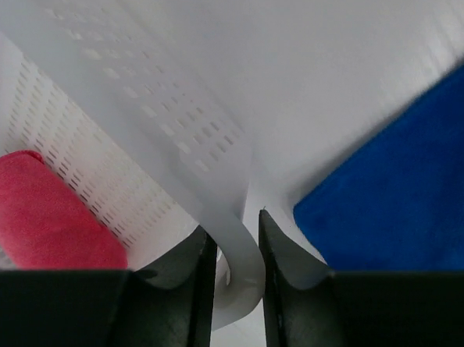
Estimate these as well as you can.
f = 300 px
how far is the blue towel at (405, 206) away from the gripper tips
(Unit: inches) 4.0 in
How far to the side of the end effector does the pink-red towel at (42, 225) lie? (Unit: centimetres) 17.7 cm to the left
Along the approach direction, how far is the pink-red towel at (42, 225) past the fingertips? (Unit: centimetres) 5.4 cm
